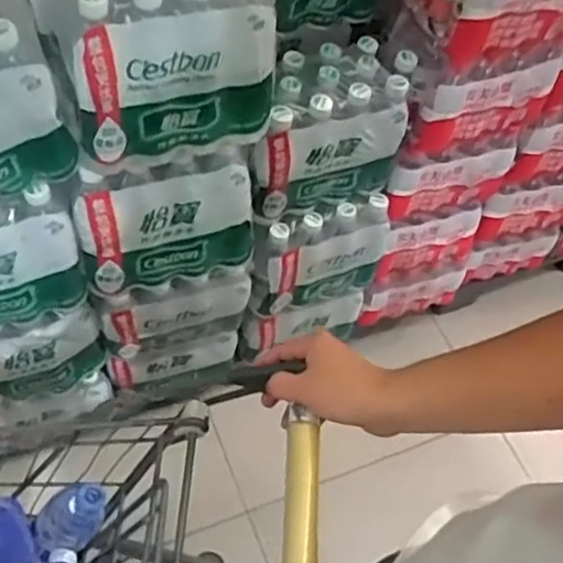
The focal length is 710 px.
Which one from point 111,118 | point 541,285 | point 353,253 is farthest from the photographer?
point 541,285

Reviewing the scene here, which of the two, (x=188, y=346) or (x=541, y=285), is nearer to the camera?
(x=188, y=346)

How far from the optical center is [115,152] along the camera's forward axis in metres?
0.867

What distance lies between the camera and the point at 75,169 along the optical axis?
0.883m

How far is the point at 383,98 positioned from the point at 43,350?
0.659m

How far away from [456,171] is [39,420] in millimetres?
896

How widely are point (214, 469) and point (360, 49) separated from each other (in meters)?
0.940

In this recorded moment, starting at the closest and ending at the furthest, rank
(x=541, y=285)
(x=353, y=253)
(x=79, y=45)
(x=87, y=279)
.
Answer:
(x=79, y=45) → (x=87, y=279) → (x=353, y=253) → (x=541, y=285)

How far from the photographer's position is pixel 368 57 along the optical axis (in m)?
1.108

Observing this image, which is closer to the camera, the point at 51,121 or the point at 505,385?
the point at 505,385

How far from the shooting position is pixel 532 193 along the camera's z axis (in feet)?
4.970

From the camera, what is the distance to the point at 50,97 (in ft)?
2.486

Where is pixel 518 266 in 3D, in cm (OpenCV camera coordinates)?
(57.2, -3.9, 176.1)

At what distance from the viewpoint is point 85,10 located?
72.2 centimetres

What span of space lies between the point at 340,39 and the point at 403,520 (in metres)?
0.953

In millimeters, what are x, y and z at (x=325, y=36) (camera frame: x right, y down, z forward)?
(74, -420, 1207)

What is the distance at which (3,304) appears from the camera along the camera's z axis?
0.969 meters

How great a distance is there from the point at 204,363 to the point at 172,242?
1.545 ft

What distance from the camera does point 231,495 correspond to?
5.052 feet

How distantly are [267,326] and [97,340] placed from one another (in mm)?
384

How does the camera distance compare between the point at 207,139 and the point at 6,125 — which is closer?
the point at 6,125

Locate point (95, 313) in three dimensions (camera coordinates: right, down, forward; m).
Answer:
(-0.303, 0.051, 1.127)

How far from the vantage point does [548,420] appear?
1.675ft
